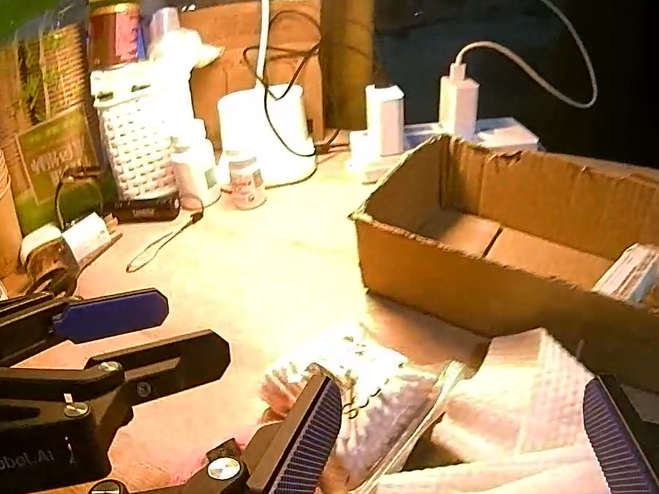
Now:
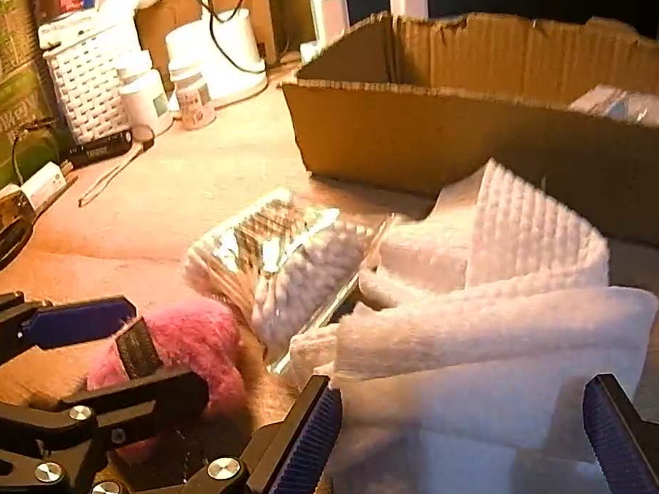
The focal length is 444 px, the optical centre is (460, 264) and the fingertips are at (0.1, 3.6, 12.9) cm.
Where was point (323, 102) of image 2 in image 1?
[391, 243]
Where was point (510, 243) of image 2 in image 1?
[557, 413]
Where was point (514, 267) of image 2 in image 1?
[558, 431]
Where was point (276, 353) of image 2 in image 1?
[357, 480]
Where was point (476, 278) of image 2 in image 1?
[528, 439]
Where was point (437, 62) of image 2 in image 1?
[488, 188]
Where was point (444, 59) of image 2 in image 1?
[495, 186]
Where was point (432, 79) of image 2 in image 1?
[481, 203]
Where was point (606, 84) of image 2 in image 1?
[642, 237]
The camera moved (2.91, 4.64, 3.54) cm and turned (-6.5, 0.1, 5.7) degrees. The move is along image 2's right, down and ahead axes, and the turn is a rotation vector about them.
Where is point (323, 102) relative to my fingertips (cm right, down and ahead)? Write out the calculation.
Same point in image 1: (391, 243)
Lens distortion: too large to triangulate
Estimated depth ≈ 20.4 cm
Right of the camera ≈ -6.9 cm
Down from the camera ≈ -8.1 cm
Offset = (right, down, depth) - fingertips = (-6.9, -8.1, 20.4) - (0.1, 3.6, 12.9) = (-7.0, -11.7, 7.5) cm
Between the fingers? no
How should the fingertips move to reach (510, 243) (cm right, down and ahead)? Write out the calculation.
Same point in image 1: (557, 413)
Lens distortion: too large to triangulate
Estimated depth ≈ 14.9 cm
Right of the camera = (x - centre x) × depth / focal length = (510 - 460) × 14.9 / 444 = 1.7 cm
Down from the camera = (y - centre y) × depth / focal length = (243 - 264) × 14.9 / 444 = -0.7 cm
Offset = (right, down, depth) - fingertips = (1.7, -0.7, 14.9) - (0.1, 3.6, 12.9) = (1.6, -4.3, 2.0) cm
Between the fingers? no
